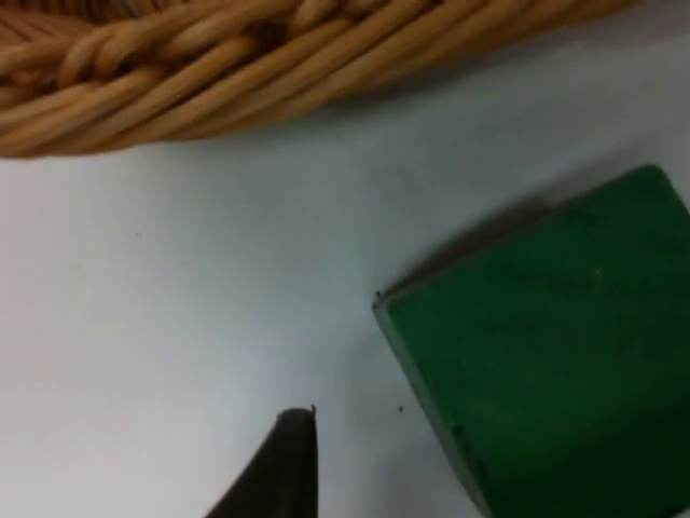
Which is the closer of the two, the green cube located at <550, 345> or point <42, 247>? Reply in plain English.
=> The green cube located at <550, 345> is closer to the camera.
So how far away from us is point <617, 380> in this picture? Answer in cm. Reply in plain English.
=> Approximately 10.0 cm.
In this picture, how far from the camera is point <347, 173>? Answer in cm. Reply in plain English.
=> It's about 15.0 cm away.
So how far away from us is point <119, 212> in this picture? Answer in cm. Reply in plain English.
=> I'd say 14.8 cm.
What depth does the camera see point <520, 163> at? Answer in cm. Reply in plain English.
=> Somewhere near 15.1 cm.
Give me the direct distance from point <349, 27> to the green cube located at <550, 345>. Answer in cm. Reply in plain English.
=> I'd say 5.5 cm.
